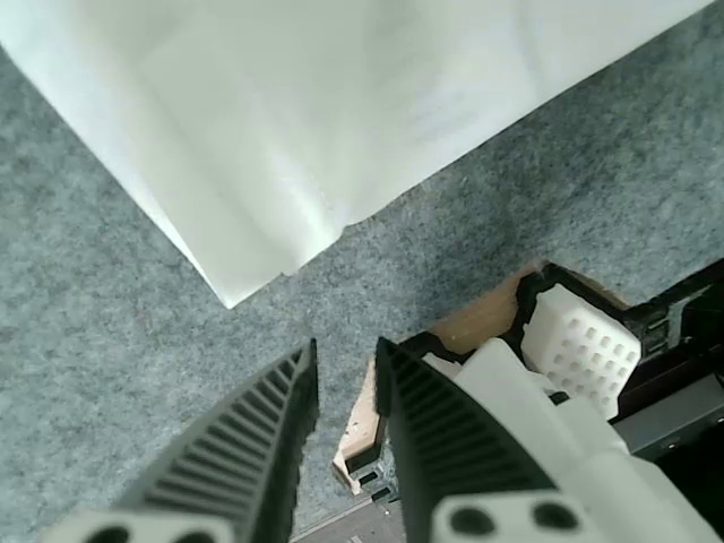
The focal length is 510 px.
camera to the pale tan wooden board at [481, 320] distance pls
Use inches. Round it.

Roughly 8 in.

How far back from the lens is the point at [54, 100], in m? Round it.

About 0.11 m from the camera.

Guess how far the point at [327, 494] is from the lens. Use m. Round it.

Looks like 0.23 m.

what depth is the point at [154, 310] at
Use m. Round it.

The camera is 0.15 m from the point at [154, 310].

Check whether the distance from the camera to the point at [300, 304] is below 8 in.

Yes.

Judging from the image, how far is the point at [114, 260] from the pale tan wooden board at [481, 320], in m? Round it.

Around 0.13 m.

